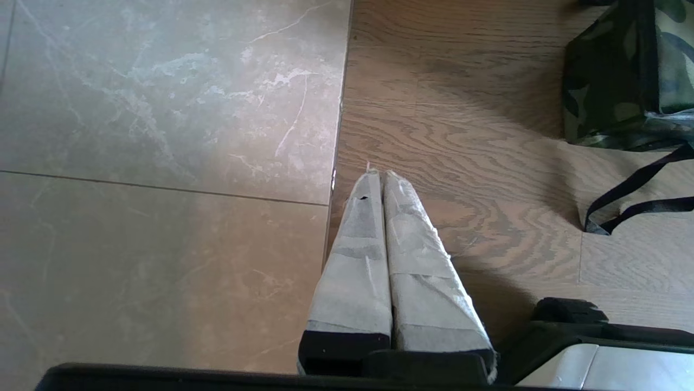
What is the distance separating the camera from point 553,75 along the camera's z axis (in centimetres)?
61.2

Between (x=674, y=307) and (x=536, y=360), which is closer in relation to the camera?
(x=536, y=360)

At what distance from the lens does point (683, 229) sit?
0.60 metres

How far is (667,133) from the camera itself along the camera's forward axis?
0.47m

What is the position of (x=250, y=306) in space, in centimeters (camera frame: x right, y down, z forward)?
(-16.7, 17.8, 58.2)

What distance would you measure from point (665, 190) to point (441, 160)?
392mm

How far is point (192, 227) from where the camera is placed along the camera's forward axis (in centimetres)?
59.3

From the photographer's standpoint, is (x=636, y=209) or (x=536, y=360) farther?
(x=636, y=209)

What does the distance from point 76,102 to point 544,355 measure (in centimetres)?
80.9

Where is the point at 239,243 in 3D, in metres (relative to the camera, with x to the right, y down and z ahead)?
(-0.187, 0.073, 0.591)

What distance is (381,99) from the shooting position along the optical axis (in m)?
0.61

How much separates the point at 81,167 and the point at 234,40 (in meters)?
0.35

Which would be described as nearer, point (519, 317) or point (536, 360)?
point (536, 360)

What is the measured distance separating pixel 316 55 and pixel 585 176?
1.703 ft

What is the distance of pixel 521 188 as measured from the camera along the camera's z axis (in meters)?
0.60

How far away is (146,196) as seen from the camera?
598mm

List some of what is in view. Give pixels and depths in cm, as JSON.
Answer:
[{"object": "grey tiles", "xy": [162, 162], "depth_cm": 60.2}]

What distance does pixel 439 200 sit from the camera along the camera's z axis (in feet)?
1.97
